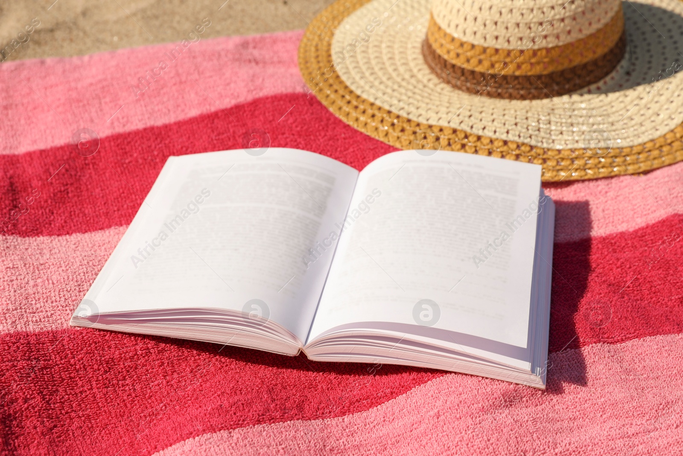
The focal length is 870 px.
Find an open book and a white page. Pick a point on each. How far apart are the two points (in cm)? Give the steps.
Open book: pixel (341, 260), depth ≈ 54.6 cm
White page: pixel (231, 236), depth ≈ 55.7 cm
Gap in the image plane ≈ 7.2 cm
Depth gap = 55.7 - 54.6 = 1.1 cm
Straight-line distance = √(gap in the image plane² + depth gap²) = √(7.2² + 1.1²) = 7.3 cm
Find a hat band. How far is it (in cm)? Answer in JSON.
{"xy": [524, 83], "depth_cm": 65.4}
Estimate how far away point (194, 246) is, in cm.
55.7
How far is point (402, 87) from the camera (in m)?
0.699
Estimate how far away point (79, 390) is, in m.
0.518
